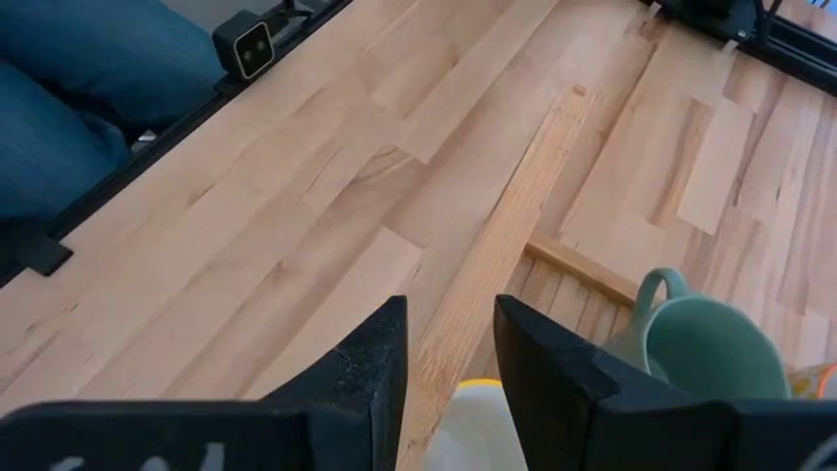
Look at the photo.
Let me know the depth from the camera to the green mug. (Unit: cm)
29.8
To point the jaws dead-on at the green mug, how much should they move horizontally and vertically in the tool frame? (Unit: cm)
18.4 right, then 11.6 down
